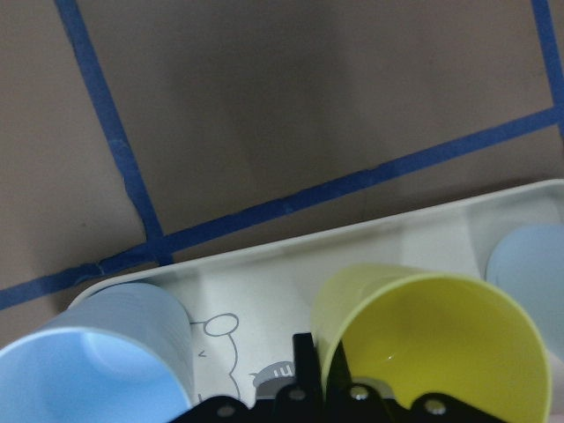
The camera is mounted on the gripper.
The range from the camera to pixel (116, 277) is 213 mm.
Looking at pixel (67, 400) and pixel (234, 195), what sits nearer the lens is pixel (67, 400).
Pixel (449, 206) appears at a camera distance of 231 mm.
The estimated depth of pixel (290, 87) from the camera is 213 mm.
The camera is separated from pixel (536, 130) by 236 mm.
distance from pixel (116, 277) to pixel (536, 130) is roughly 249 mm
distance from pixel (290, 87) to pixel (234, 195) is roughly 63 mm
